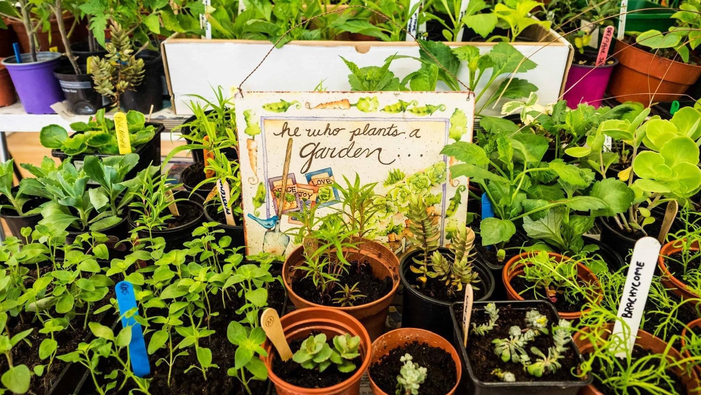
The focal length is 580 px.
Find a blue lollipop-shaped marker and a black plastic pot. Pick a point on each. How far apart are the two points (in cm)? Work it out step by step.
Blue lollipop-shaped marker: pixel (136, 329), depth ~ 46.2 cm
Black plastic pot: pixel (142, 150), depth ~ 75.7 cm
Difference in the image plane ~ 19.5 cm
Depth difference = 75.7 - 46.2 = 29.5 cm
Total distance = sqrt(difference in the image plane**2 + depth difference**2) = sqrt(19.5**2 + 29.5**2) = 35.4 cm
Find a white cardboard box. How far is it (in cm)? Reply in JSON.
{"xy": [329, 64], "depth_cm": 82.8}
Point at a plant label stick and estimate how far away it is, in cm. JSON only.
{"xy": [636, 291], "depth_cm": 42.6}
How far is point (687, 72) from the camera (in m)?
0.817
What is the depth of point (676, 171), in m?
0.484
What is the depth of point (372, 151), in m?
0.577
